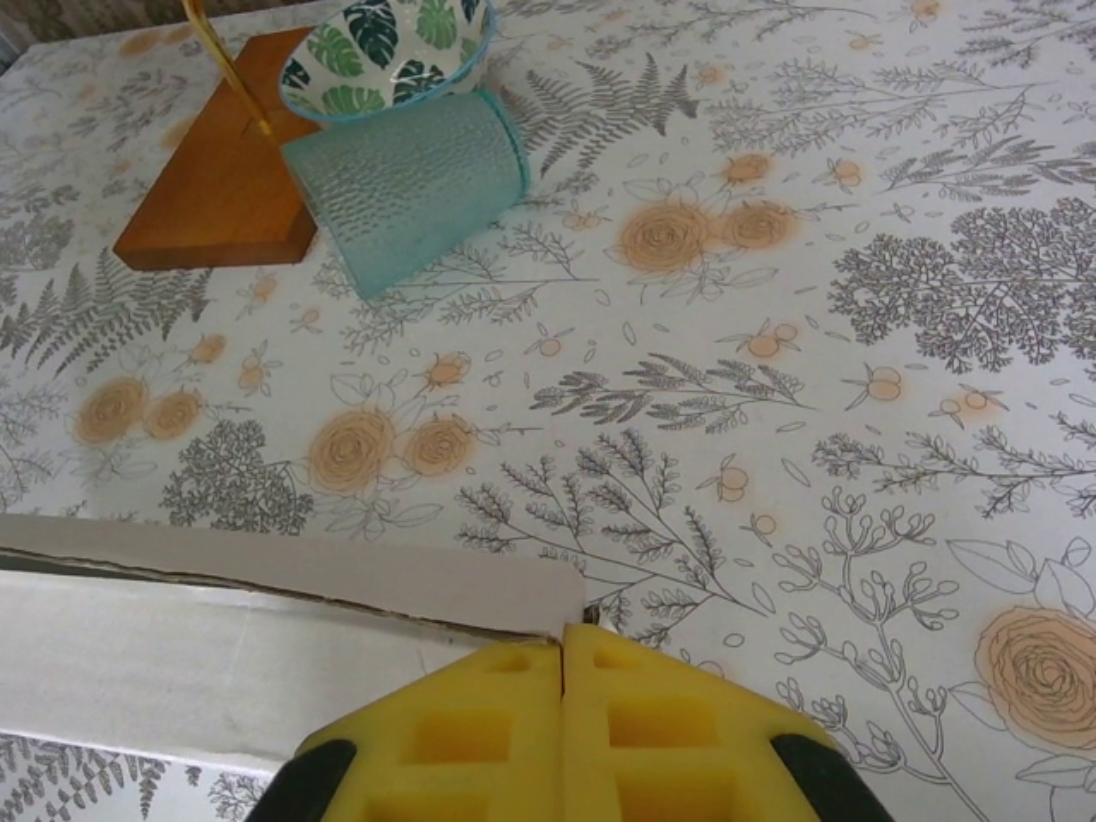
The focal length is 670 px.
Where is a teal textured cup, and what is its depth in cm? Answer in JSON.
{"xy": [401, 184], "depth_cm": 28.7}
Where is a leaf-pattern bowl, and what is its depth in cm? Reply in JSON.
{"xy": [379, 55], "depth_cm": 40.2}
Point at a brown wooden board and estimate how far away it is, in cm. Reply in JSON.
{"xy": [223, 206], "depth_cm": 38.0}
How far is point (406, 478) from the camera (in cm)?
27.7
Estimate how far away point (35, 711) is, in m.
0.115
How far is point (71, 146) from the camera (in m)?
0.502
